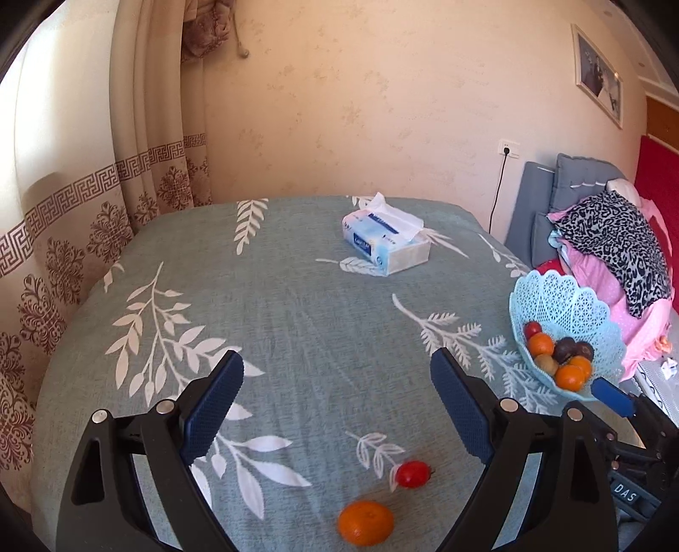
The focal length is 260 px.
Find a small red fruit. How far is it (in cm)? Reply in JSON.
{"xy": [413, 474], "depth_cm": 15.4}
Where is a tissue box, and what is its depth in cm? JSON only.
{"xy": [378, 240], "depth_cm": 37.6}
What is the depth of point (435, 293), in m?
0.353
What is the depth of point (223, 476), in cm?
15.6
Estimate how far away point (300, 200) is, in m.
0.520
